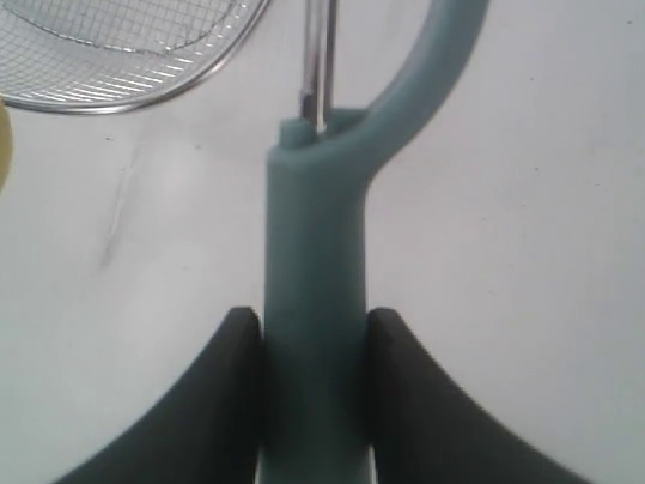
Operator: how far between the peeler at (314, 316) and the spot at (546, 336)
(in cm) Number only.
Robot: 22
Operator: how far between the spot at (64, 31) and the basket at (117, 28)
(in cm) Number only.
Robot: 4
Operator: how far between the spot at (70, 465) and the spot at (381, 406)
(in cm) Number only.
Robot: 33
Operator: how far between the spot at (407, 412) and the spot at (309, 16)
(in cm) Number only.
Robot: 28
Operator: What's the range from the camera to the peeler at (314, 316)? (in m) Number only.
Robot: 0.10
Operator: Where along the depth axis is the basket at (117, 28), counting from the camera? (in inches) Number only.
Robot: 14
